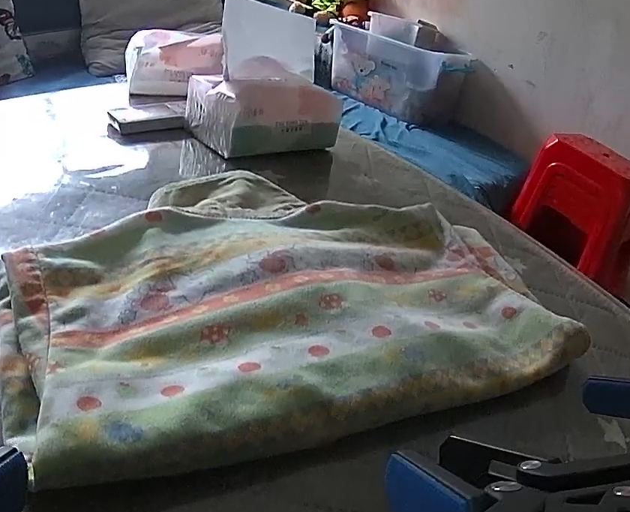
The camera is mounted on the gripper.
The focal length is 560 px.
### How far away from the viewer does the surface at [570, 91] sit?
Around 156.7 cm

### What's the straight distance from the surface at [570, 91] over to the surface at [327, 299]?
Around 161.2 cm

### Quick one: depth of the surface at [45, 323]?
Around 23.3 cm

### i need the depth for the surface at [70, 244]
Around 28.5 cm

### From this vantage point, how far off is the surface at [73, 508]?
Around 17.9 cm

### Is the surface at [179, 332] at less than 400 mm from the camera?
Yes

